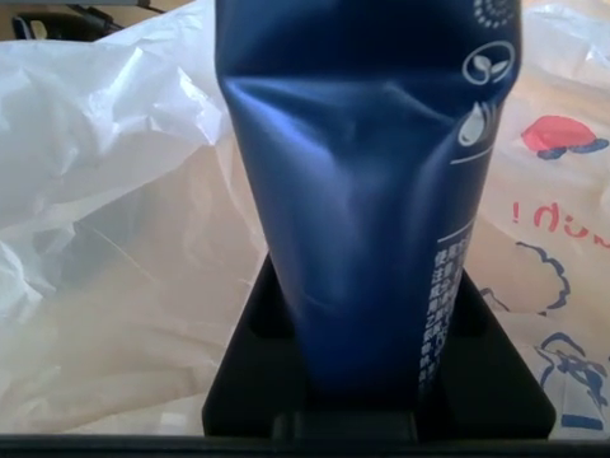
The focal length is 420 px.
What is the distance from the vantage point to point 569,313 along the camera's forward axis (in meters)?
0.167

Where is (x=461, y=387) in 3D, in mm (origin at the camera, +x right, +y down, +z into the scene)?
(26, 26, 68)

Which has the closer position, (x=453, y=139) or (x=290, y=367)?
(x=453, y=139)

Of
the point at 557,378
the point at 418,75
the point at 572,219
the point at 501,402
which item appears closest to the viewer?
the point at 418,75

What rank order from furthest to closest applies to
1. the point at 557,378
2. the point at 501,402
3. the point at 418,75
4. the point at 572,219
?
the point at 572,219
the point at 557,378
the point at 501,402
the point at 418,75

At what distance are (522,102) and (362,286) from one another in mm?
148

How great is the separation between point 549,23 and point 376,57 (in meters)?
0.139

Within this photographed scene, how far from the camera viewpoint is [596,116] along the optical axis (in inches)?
6.09

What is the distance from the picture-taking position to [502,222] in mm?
198

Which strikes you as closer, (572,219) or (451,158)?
(451,158)

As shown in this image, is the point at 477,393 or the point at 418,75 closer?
the point at 418,75

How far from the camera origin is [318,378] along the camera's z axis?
0.227ft

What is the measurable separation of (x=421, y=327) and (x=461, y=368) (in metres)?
0.018

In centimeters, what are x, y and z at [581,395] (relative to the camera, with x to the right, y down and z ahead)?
(9.8, 5.9, 14.3)

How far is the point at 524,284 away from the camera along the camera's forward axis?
181 mm

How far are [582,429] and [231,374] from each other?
0.131m

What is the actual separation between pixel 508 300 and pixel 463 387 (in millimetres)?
126

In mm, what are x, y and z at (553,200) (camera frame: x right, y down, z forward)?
(110, -13, 179)

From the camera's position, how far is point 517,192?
0.188 metres

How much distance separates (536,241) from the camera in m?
0.189

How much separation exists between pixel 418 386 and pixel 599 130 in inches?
5.73

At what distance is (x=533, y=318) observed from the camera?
169mm

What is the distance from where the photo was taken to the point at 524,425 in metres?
0.062
